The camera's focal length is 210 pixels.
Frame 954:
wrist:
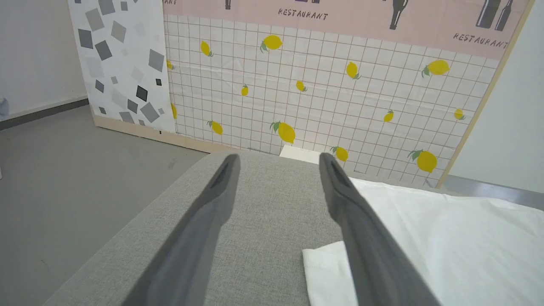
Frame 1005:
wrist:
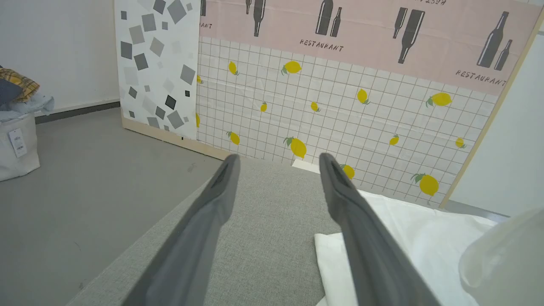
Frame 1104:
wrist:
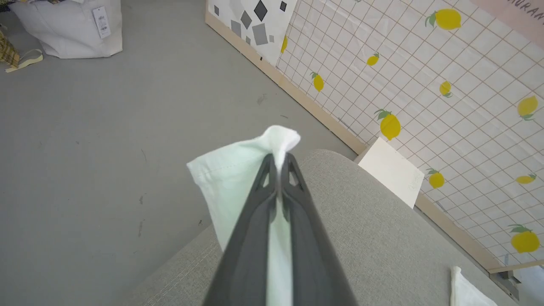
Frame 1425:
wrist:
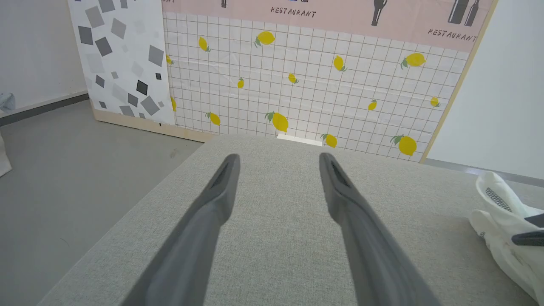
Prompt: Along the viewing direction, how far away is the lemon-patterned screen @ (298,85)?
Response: 939 mm

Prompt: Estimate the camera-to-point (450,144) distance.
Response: 1071 mm

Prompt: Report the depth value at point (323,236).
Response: 270 mm

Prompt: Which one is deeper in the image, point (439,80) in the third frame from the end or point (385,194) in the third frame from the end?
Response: Point (385,194) in the third frame from the end

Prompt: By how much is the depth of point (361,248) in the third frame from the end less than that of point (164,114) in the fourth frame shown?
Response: 1082 mm

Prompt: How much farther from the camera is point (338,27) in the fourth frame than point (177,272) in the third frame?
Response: 569 mm

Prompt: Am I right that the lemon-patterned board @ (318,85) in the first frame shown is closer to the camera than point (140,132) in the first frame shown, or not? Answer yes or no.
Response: Yes

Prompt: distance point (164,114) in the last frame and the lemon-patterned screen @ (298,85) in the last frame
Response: 753 mm

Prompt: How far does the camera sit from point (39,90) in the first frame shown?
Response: 1260 mm

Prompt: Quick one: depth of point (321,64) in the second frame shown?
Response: 876 mm

